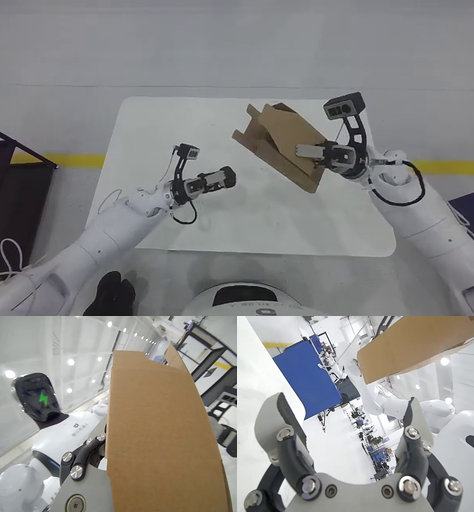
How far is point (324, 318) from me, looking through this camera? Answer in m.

6.53 m.

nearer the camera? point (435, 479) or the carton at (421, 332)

Point (435, 479).

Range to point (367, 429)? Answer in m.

7.10 m.

